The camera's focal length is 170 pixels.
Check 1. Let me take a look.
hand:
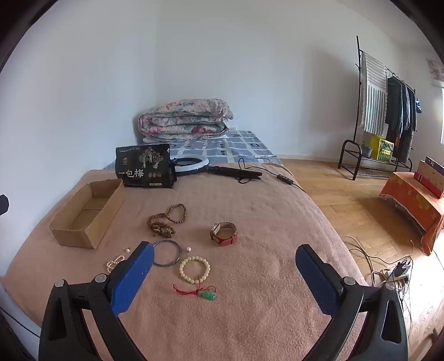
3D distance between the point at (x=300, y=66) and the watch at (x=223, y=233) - 1.934m
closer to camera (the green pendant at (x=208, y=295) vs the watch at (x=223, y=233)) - the green pendant
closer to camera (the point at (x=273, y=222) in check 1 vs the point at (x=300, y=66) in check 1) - the point at (x=273, y=222) in check 1
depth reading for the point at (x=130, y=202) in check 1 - 0.486m
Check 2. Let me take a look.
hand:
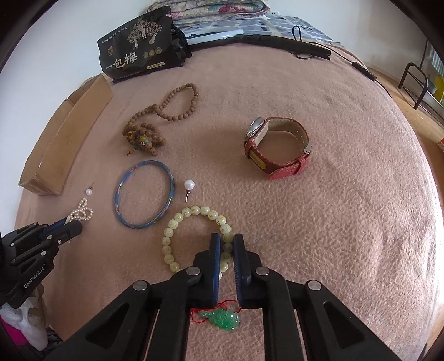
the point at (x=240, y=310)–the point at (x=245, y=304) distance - 0.050m
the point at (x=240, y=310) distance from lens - 0.102m
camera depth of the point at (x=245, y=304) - 0.065m
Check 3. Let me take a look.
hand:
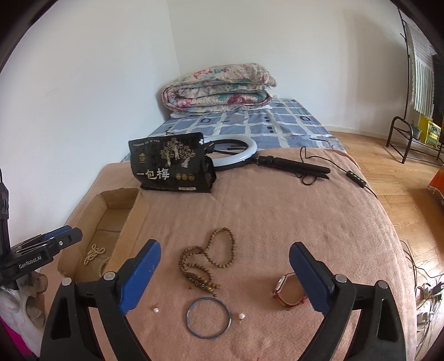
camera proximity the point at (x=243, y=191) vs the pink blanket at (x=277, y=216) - the pink blanket at (x=277, y=216)
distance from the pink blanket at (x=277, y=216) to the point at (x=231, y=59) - 1.437m
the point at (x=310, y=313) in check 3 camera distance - 0.185m
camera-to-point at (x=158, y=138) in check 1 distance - 1.239m
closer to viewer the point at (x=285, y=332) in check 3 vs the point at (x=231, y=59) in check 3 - the point at (x=285, y=332) in check 3
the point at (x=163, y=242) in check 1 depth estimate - 0.351m
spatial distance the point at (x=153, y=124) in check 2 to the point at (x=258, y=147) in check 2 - 0.136m
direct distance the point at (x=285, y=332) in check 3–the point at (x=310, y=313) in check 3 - 0.048m
